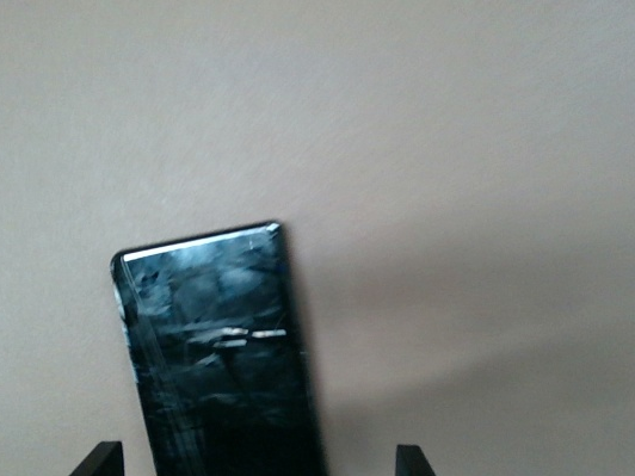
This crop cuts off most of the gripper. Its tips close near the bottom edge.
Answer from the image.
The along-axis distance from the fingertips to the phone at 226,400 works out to 28 mm.
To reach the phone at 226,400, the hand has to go left.
